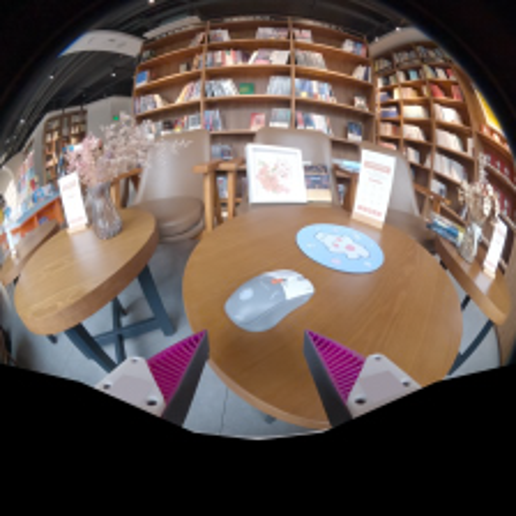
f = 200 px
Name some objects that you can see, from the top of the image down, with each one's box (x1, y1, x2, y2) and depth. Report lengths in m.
1. book: [237, 83, 256, 94], 1.511 m
2. book: [249, 113, 265, 131], 1.739 m
3. book: [348, 122, 364, 141], 1.621 m
4. brown leather chair: [237, 127, 339, 214], 0.997 m
5. brown leather chair: [131, 129, 219, 242], 1.036 m
6. white framed picture: [246, 145, 306, 203], 0.899 m
7. white sign card: [352, 150, 396, 228], 0.458 m
8. book: [304, 164, 332, 203], 0.976 m
9. glass vase: [85, 182, 122, 240], 0.402 m
10. blue round mouse pad: [297, 223, 385, 274], 0.405 m
11. gray computer mouse: [223, 270, 313, 332], 0.241 m

